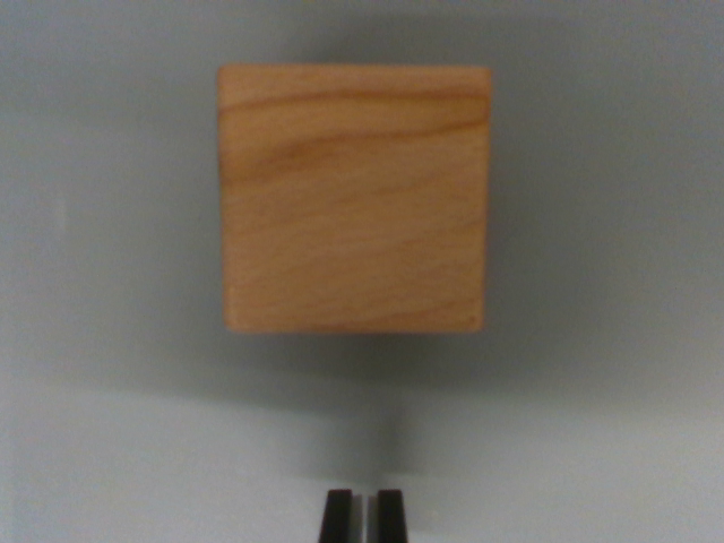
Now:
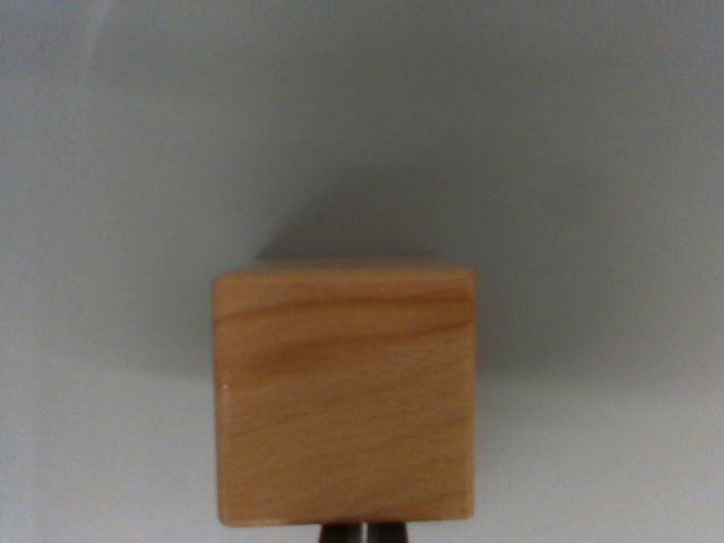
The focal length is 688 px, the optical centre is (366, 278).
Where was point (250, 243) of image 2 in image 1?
out of view
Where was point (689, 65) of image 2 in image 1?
out of view
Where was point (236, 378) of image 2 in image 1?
moved
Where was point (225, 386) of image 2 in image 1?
moved
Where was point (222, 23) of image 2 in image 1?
out of view
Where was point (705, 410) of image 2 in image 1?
out of view
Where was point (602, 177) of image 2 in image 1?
out of view
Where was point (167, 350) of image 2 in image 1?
out of view
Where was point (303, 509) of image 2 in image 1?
moved
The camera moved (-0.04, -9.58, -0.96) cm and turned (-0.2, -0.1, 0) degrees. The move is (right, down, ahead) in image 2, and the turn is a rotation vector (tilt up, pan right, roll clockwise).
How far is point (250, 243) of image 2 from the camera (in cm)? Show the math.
Same point in image 1: out of view, so can't triangulate
Depth ≈ 15.5 cm
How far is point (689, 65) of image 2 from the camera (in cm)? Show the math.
Same point in image 1: out of view, so can't triangulate
Depth ≈ 15.5 cm
